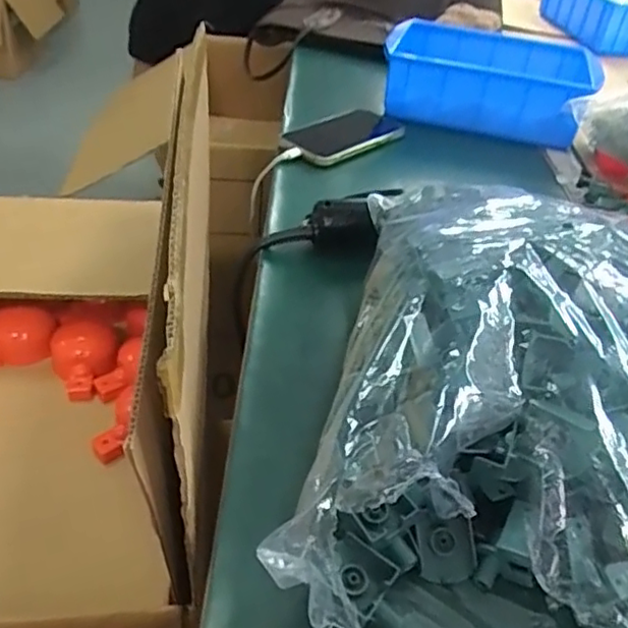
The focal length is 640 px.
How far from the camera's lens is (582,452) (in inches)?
11.74

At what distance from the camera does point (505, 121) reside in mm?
747

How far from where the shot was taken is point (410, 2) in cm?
115.9

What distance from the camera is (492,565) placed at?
31.1 centimetres

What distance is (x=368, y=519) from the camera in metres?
0.301

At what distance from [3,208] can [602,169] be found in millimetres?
662

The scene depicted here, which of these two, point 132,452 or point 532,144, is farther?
point 532,144

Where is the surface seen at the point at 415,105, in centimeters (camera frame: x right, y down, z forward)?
(12.1, -24.7, 75.9)

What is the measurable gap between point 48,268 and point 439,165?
0.499 metres

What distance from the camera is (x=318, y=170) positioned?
2.198 ft

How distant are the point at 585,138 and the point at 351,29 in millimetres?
425

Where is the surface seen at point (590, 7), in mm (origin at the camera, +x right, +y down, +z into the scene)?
(487, -539, 1126)

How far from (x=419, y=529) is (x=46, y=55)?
278.3 cm

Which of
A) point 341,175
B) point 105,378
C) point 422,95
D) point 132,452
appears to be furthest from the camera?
point 422,95

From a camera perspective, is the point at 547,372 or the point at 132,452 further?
the point at 547,372

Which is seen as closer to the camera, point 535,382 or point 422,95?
point 535,382

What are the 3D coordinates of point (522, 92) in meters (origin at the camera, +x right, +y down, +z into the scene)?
(0.232, -0.246, 0.712)

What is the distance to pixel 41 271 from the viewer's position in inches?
31.90

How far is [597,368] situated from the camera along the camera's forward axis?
311mm

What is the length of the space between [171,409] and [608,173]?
0.611m

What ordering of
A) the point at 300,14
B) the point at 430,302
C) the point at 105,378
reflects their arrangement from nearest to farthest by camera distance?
the point at 430,302 < the point at 105,378 < the point at 300,14

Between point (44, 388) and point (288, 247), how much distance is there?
0.262 metres

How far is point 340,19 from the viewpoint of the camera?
1015mm
